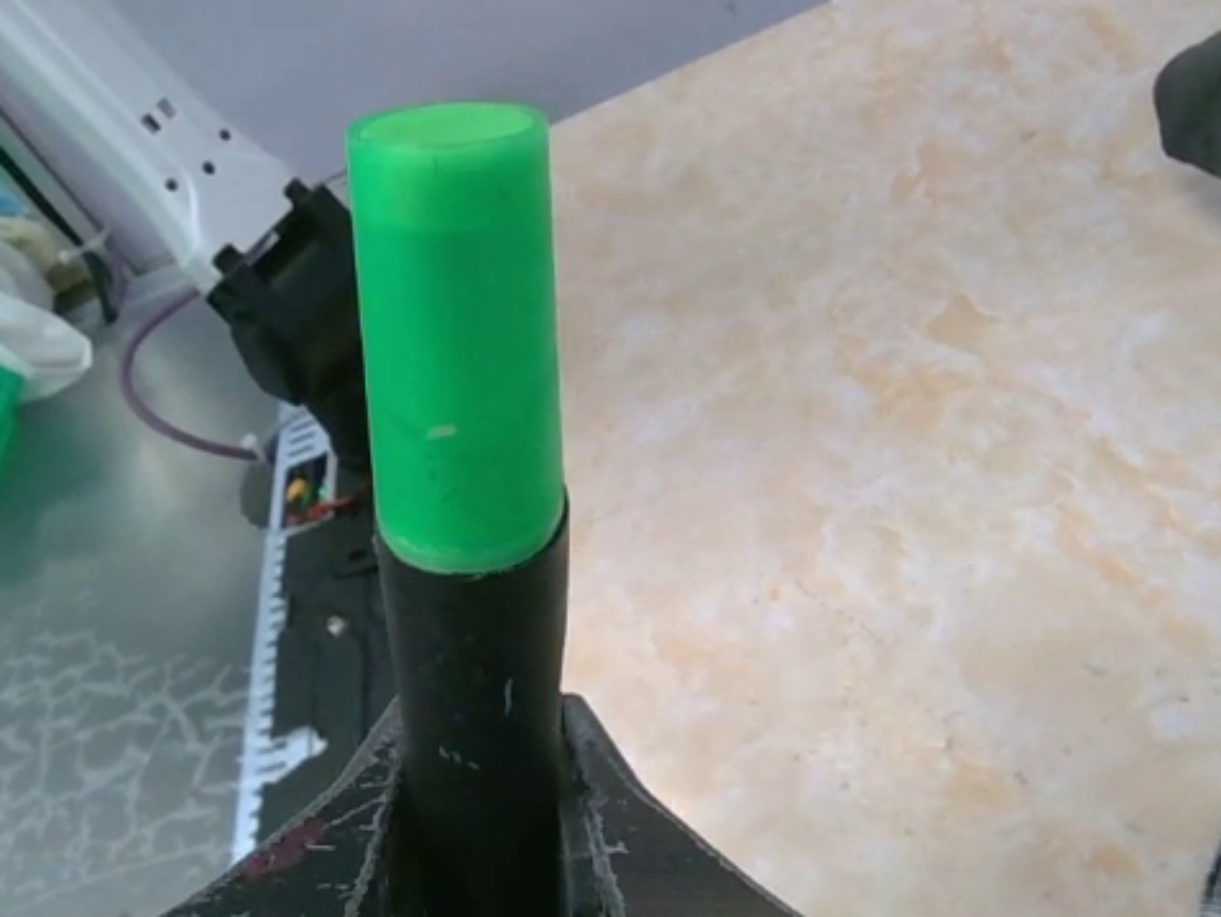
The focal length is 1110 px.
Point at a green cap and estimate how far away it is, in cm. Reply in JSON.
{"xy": [450, 162], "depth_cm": 7.3}
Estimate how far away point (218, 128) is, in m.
0.501
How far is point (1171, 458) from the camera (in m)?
0.430
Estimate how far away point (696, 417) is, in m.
0.551
